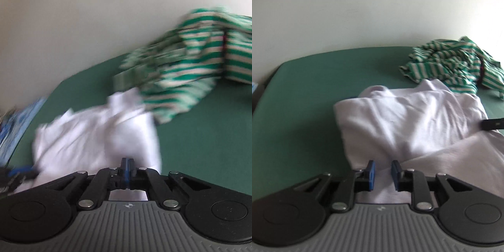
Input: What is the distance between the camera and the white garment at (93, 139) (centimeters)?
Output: 20.2 centimetres
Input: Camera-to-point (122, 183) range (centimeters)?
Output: 9.1 centimetres
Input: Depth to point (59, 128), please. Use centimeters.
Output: 28.2 centimetres
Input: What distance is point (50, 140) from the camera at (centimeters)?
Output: 26.7 centimetres
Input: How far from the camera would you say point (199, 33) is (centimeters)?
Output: 19.0 centimetres
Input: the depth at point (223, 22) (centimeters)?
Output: 16.4 centimetres
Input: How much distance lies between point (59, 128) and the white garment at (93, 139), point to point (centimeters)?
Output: 12.6 centimetres
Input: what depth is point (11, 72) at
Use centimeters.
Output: 64.5 centimetres
